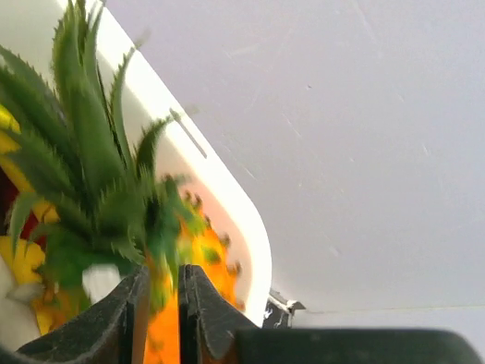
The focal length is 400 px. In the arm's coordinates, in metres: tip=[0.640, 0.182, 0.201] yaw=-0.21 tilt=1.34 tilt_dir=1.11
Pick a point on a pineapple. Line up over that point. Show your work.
Pineapple: at (128, 225)
Where the gripper would land: (49, 298)
Offset right in the image ≈ -0.004 m
Offset up in the image ≈ 0.022 m
Image right, in the arm's axes = (cos(yaw), sin(yaw)) = (cos(-0.21), sin(-0.21)) = (0.978, -0.208)
Image up, in the arm's axes = (-sin(yaw), cos(yaw)) = (0.208, 0.978)
Move = offset right · image right + offset up · image up = -0.004 · (0.978, -0.208) + 0.022 · (0.208, 0.978) = (0.001, 0.022) m
Goal = tip + move = (0.640, 0.182) + (0.001, 0.022) = (0.641, 0.204) m
Distance to move = √(0.001² + 0.022²) = 0.022 m
Lined up already (within 0.02 m)? 0.022 ≥ 0.02, so no
